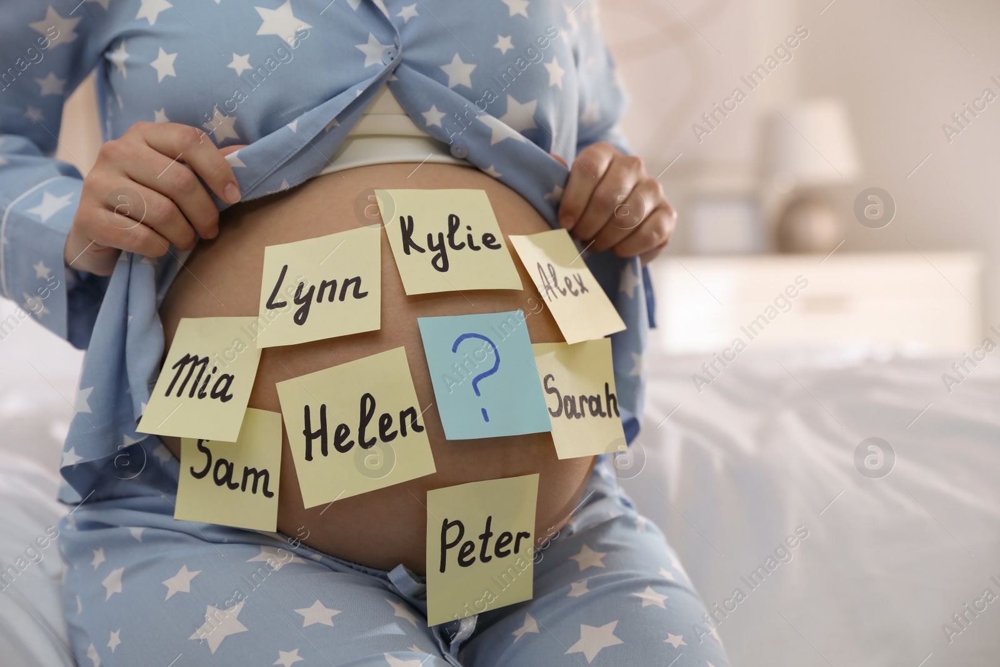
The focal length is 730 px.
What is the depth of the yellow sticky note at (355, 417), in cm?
53.0
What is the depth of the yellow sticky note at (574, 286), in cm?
63.5
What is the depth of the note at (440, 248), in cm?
58.3
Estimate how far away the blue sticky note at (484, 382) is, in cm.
55.2
